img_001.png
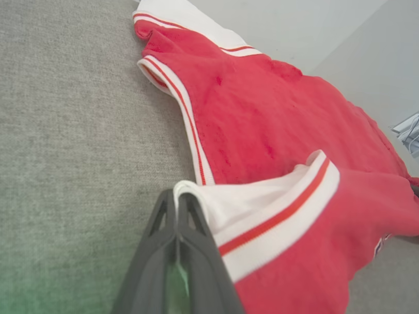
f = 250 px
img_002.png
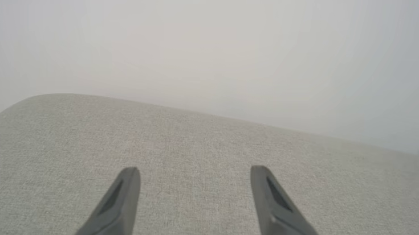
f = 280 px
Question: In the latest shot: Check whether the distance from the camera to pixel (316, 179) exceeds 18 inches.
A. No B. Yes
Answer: A

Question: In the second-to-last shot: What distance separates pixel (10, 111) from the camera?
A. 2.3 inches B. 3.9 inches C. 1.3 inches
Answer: B

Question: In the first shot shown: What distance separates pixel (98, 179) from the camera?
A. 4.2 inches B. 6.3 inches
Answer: A

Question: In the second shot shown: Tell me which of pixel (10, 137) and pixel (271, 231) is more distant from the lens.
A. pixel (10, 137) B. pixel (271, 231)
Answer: A

